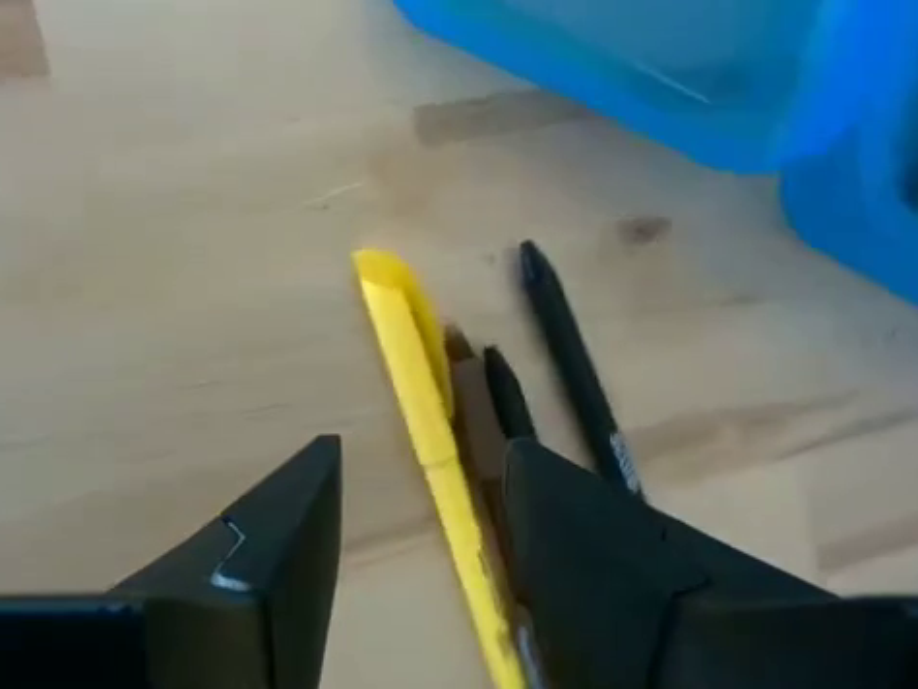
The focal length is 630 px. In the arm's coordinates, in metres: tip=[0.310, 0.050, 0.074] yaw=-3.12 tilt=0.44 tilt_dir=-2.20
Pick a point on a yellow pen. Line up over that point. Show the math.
Yellow pen: at (425, 419)
Going straight down, the gripper lands at: (332, 420)
Offset right in the picture ≈ 0.025 m
Offset up in the picture ≈ 0.000 m
Picture right, in the arm's axes = (cos(yaw), sin(yaw)) = (cos(-3.12), sin(-3.12)) = (-1.000, -0.022)
Picture up, in the arm's axes = (-sin(yaw), cos(yaw)) = (0.022, -1.000)
Move = offset right * picture right + offset up * picture up = 0.025 * (-1.000, -0.022) + 0.000 * (0.022, -1.000) = (-0.025, -0.001) m
Goal = tip + move = (0.310, 0.050) + (-0.025, -0.001) = (0.285, 0.049) m
Distance to move = sqrt((-0.025)^2 + (-0.001)^2) = 0.025 m
Lined up to begin with (within 0.02 m)? 0.025 >= 0.02, so no
